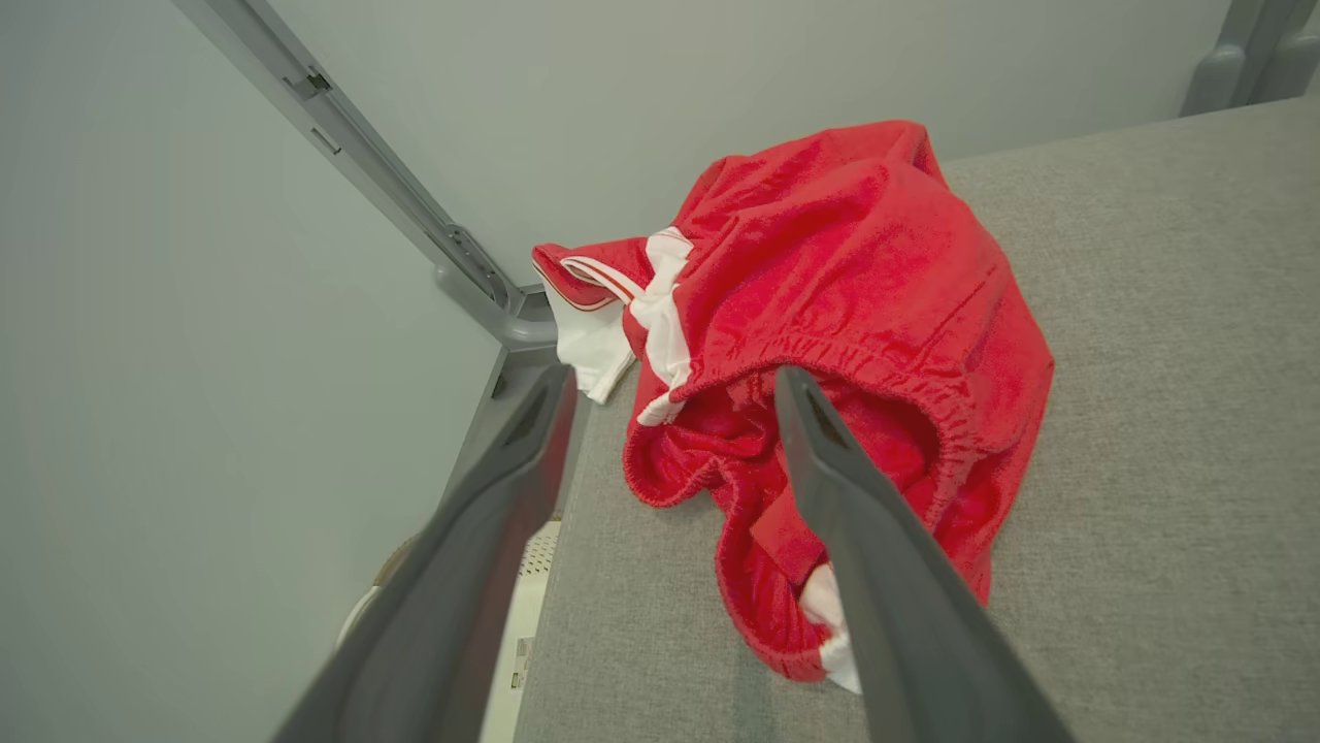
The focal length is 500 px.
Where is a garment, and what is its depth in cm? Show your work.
Position in the image: (857, 268)
Edges: (641, 501), (1022, 296)
Size in pixels = √((1022 - 641)² + (501 - 296)²) = 433 px
Actual size ≈ 18.2 cm
Distance = focal length · actual size / size in pixels = 500 · 18.2 / 433 = 21.0 cm
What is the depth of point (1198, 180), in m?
0.242
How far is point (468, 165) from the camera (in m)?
0.721
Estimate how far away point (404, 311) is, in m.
0.673
